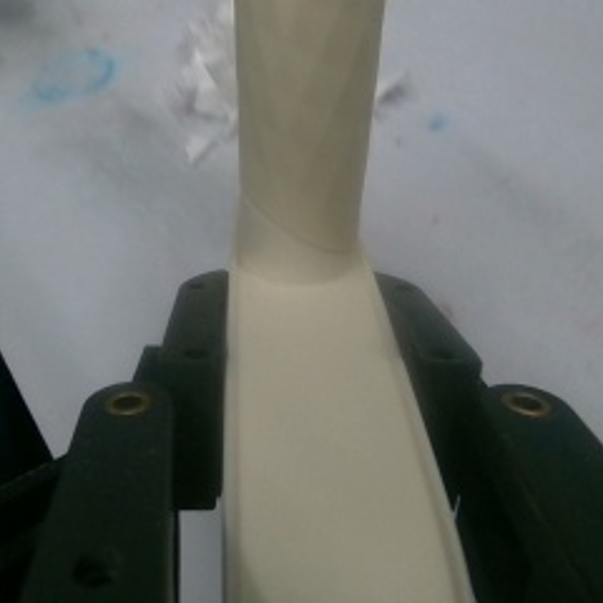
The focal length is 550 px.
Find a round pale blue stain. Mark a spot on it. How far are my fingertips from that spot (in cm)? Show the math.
Where the fingertips would meet: pixel (293, 343), depth ≈ 11.2 cm
Round pale blue stain: pixel (76, 74), depth ≈ 32.0 cm
Ahead = object depth - fingertip depth = 32.0 - 11.2 = 20.8 cm
Right of the fingertips ≈ -11.0 cm
Down from the fingertips ≈ -14.3 cm
Total distance = √(ahead² + right² + down²) = √(20.8² + (-11.0)² + (-14.3)²) = 27.5 cm
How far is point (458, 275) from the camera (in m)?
0.222
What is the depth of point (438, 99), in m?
0.272
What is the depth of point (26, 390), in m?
0.221
